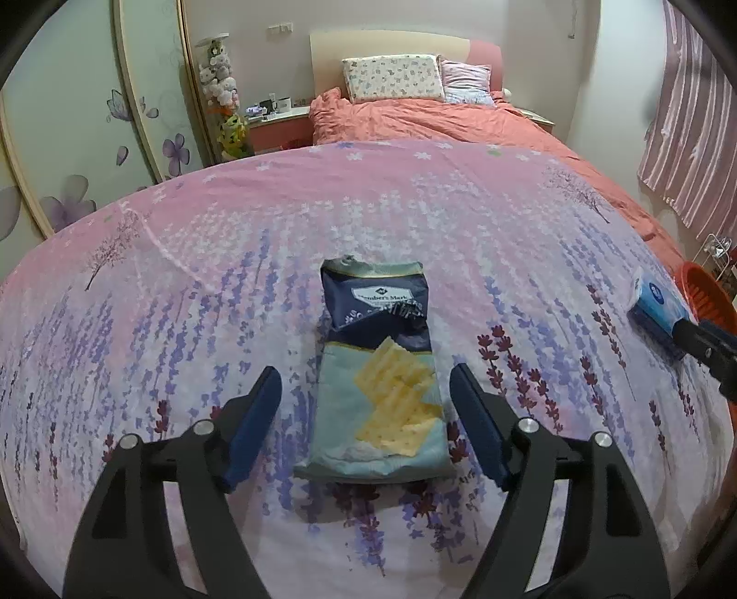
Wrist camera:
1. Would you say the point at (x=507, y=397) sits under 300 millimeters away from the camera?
Yes.
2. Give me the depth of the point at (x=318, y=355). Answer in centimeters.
13.8 centimeters.
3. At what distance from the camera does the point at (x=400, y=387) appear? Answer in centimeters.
10.2 centimeters.
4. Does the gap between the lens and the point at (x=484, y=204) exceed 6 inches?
Yes.
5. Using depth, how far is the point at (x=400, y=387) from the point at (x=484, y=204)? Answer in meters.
0.191 meters.
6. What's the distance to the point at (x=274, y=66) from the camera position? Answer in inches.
53.7 inches.
